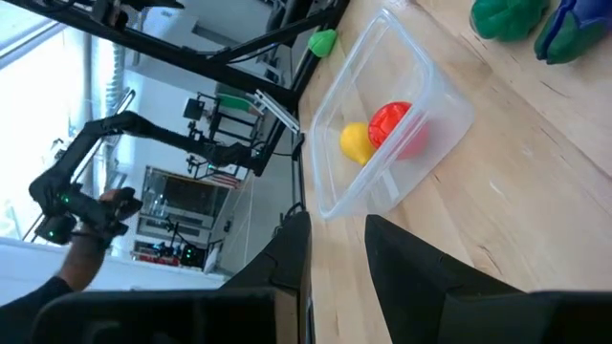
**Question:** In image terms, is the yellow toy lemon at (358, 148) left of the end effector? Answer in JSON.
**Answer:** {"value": false}

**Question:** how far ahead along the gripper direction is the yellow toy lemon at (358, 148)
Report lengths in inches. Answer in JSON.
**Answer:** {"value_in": 9.6}

